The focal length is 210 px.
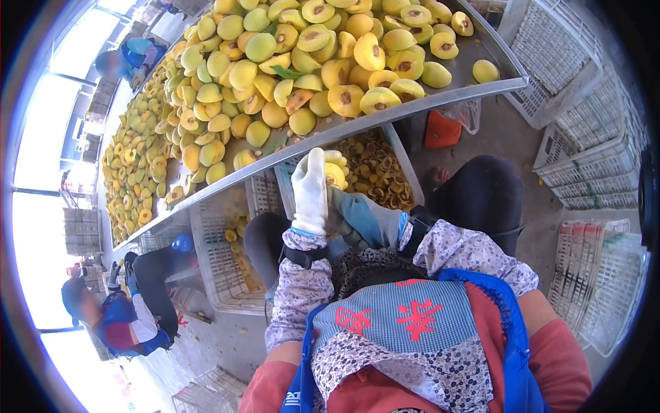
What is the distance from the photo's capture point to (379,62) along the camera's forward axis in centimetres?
32.1

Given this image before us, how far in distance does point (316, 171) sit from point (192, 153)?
0.37m

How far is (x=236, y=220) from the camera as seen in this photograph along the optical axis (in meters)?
0.84

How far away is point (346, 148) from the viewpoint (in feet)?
2.27

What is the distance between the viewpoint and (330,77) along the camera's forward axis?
0.35 m

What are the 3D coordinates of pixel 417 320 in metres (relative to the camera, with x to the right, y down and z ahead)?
(0.089, 0.130, 0.184)

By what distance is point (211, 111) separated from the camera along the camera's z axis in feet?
1.33

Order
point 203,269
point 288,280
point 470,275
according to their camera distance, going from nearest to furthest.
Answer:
point 470,275 < point 288,280 < point 203,269

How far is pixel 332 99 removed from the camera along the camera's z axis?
1.170 feet

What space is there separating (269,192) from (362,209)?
0.50 m

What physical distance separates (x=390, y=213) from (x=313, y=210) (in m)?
0.12

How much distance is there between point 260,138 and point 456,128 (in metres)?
0.53

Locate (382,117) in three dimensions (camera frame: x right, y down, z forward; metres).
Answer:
(0.080, -0.130, 0.317)

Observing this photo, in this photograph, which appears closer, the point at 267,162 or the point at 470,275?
the point at 470,275

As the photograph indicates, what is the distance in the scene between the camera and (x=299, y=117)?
40.0cm

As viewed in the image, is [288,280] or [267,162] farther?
[267,162]

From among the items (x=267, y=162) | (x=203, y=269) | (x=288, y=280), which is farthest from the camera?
(x=203, y=269)

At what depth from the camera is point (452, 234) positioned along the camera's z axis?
0.26 m

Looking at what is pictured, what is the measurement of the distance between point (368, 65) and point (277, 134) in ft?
0.79

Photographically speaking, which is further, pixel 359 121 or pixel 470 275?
pixel 359 121

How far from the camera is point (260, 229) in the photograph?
1.304ft

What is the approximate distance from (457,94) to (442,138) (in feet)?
0.98

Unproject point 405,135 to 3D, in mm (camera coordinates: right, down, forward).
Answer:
(223, -194, 613)
